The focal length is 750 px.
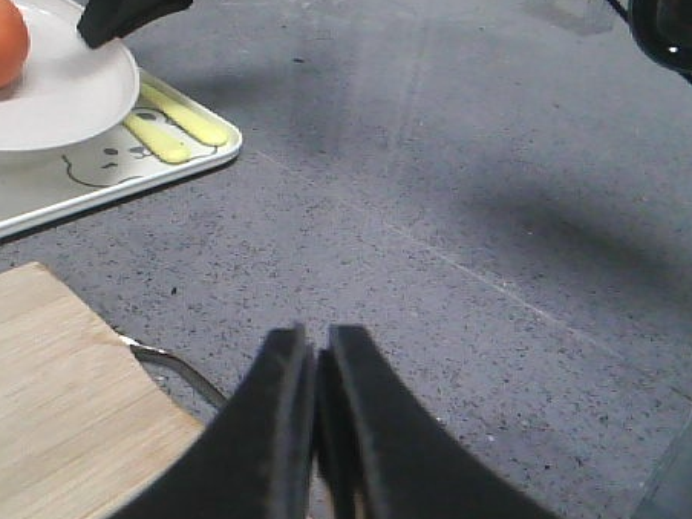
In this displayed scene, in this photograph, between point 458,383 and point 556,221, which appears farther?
point 556,221

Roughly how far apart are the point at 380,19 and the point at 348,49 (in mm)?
128

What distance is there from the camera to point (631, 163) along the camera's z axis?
651mm

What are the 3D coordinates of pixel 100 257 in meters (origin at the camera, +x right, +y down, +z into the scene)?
(-0.142, -0.001, 0.430)

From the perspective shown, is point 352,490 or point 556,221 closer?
point 352,490

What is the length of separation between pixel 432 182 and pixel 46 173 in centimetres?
27.4

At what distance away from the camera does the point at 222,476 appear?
7.6 centimetres

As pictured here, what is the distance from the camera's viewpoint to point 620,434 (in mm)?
387

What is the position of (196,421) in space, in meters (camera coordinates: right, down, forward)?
(-0.064, 0.070, 0.328)

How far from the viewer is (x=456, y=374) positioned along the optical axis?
0.401 m

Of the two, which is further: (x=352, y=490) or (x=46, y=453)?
(x=46, y=453)

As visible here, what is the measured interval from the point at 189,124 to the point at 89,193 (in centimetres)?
12.6

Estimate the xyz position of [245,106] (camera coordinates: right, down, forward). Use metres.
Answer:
(-0.085, -0.130, 0.627)

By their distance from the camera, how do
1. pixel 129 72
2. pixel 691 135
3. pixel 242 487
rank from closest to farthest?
pixel 242 487 < pixel 129 72 < pixel 691 135

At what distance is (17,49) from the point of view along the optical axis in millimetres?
444

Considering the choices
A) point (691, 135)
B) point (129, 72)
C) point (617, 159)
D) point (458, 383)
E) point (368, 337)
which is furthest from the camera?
point (691, 135)

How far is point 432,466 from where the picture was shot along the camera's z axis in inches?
3.13

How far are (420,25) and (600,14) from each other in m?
0.313

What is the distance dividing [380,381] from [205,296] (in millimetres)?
327

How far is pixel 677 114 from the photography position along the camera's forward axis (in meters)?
0.762

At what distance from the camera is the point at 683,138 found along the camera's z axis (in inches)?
28.03

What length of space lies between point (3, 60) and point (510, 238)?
1.130ft

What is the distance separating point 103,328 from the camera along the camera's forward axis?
1.195ft
